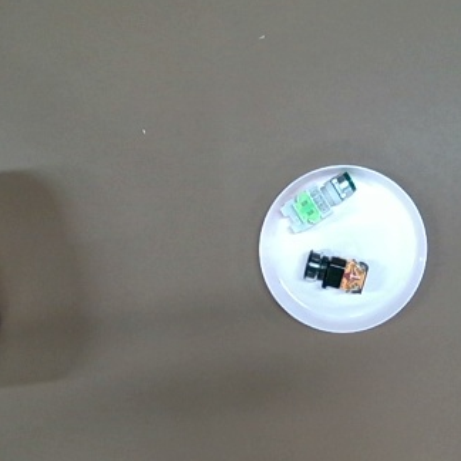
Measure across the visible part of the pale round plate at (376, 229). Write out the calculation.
True size ≈ 18.4 cm
Edge pixels: (259, 248), (426, 248)
Size in the image = 426 - 259 = 167 px
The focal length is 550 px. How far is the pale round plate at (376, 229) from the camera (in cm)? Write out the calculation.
Distance from the camera = focal length · true size / size in the image = 550 · 18.4 / 167 = 60.6 cm
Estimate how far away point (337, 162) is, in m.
0.61
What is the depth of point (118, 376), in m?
0.67
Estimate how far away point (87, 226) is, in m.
0.65
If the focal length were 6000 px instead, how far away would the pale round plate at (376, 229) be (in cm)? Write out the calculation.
Distance from the camera = focal length · true size / size in the image = 6000 · 18.4 / 167 = 661.1 cm
